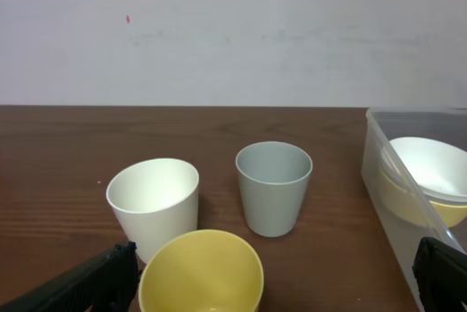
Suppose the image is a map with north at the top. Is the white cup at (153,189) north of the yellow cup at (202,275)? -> yes
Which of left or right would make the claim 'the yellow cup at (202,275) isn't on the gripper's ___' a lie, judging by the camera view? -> left
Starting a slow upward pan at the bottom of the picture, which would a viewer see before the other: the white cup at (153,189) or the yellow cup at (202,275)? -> the yellow cup
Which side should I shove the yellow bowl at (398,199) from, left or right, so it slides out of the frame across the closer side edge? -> left
